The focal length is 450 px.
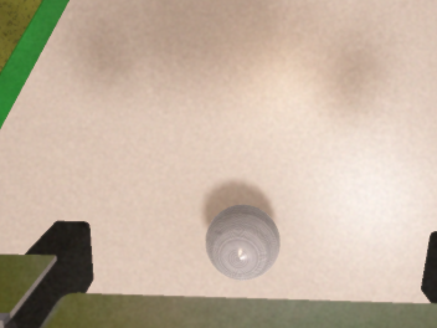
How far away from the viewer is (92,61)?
0.246 metres

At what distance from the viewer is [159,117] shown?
24.8 centimetres

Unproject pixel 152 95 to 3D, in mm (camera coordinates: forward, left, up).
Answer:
(245, 36, 37)

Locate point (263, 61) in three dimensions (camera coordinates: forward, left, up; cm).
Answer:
(23.1, -2.3, 5.2)

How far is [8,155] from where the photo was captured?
0.883 feet

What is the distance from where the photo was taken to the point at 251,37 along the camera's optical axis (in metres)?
0.229

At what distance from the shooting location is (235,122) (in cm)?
24.2

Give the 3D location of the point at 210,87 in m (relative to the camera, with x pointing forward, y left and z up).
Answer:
(0.239, 0.004, 0.040)

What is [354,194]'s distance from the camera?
241mm

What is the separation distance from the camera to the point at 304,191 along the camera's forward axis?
9.67 inches

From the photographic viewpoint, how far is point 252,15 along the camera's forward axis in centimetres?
22.6

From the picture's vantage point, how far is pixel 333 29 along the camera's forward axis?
22.2 cm

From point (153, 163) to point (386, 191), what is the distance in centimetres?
12.8

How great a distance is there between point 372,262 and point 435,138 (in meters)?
0.075

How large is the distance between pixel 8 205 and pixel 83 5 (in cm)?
13.0
